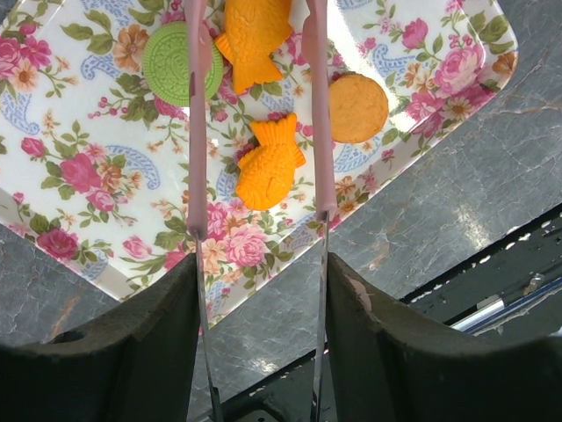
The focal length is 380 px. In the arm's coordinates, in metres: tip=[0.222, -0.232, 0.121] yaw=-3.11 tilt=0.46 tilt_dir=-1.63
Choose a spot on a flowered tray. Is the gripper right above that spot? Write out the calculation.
Flowered tray: pixel (57, 142)
Going straight down, the gripper lands at: (256, 181)
Error right in the picture: about -0.120 m
Error up in the picture: about 0.023 m
Picture right, in the arm's axes = (cos(yaw), sin(yaw)) = (cos(-3.11), sin(-3.11)) = (-1.000, -0.032)
Picture up, in the arm's axes = (-sin(yaw), cos(yaw)) = (0.032, -1.000)
Move = error right * picture right + error up * picture up = -0.120 * (-1.000, -0.032) + 0.023 * (0.032, -1.000) = (0.121, -0.019) m
New position = tip + move = (0.222, -0.232) + (0.121, -0.019) = (0.343, -0.251) m
Length of the move = sqrt(0.121^2 + (-0.019)^2) = 0.122 m
Lined up (within 0.02 m)? 0.122 >= 0.02, so no
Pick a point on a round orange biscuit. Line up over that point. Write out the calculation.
Round orange biscuit: pixel (357, 100)
Going straight down, the gripper lands at: (256, 181)
Error right in the picture: about 0.061 m
Error up in the picture: about 0.046 m
Picture right, in the arm's axes = (cos(yaw), sin(yaw)) = (cos(-3.11), sin(-3.11)) = (-1.000, -0.032)
Picture up, in the arm's axes = (-sin(yaw), cos(yaw)) = (0.032, -1.000)
Move = error right * picture right + error up * picture up = 0.061 * (-1.000, -0.032) + 0.046 * (0.032, -1.000) = (-0.060, -0.048) m
New position = tip + move = (0.222, -0.232) + (-0.060, -0.048) = (0.162, -0.280) m
Length of the move = sqrt((-0.060)^2 + (-0.048)^2) = 0.077 m
Lined up already (within 0.02 m)? 0.077 >= 0.02, so no
